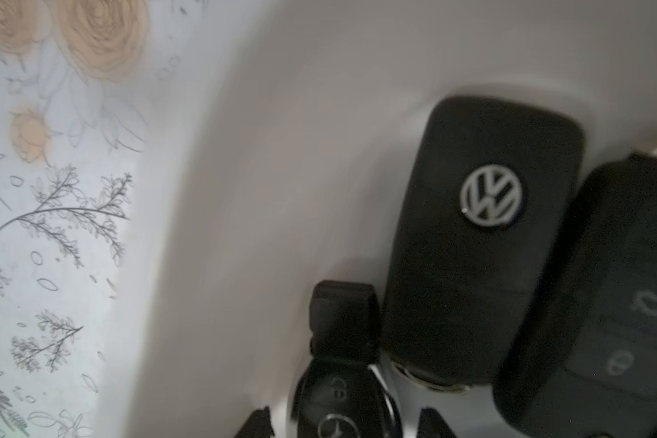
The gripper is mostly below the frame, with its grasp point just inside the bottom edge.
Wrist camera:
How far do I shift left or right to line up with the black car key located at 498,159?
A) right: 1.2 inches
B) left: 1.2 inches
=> A) right: 1.2 inches
